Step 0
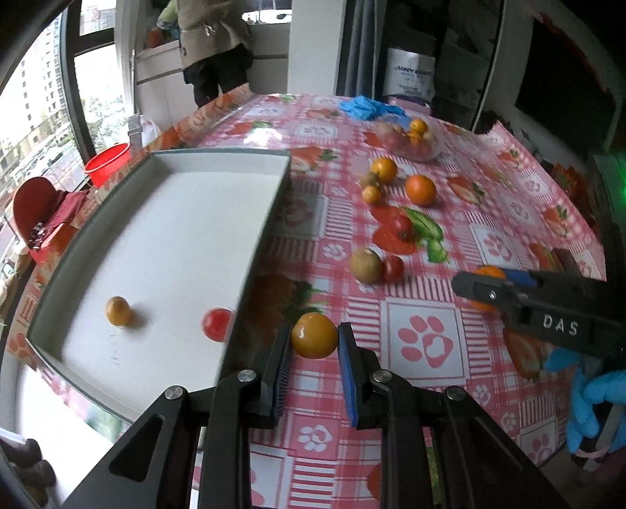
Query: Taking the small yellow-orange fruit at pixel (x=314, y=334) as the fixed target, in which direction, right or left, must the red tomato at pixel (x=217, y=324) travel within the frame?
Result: Right
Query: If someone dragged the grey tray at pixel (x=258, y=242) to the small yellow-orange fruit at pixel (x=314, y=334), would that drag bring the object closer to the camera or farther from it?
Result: Closer
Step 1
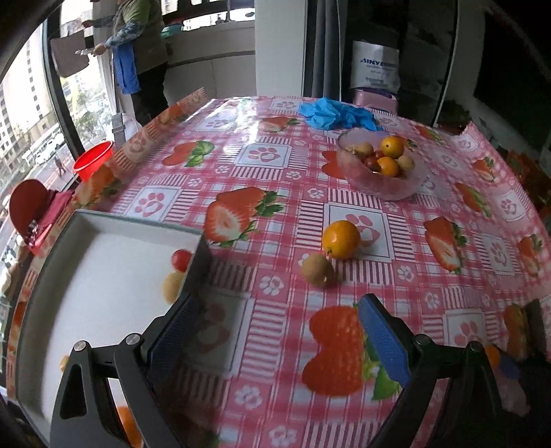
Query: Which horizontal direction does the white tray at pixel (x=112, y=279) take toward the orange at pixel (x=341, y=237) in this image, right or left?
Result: Right
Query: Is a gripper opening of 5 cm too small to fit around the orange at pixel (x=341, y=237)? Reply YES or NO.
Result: NO
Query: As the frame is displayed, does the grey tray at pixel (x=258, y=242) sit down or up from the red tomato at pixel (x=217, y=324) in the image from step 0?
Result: Up
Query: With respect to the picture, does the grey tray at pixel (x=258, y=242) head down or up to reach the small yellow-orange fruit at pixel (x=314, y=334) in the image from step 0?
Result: Down
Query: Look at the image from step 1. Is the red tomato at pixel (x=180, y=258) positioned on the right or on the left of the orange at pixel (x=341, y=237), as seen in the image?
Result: Left
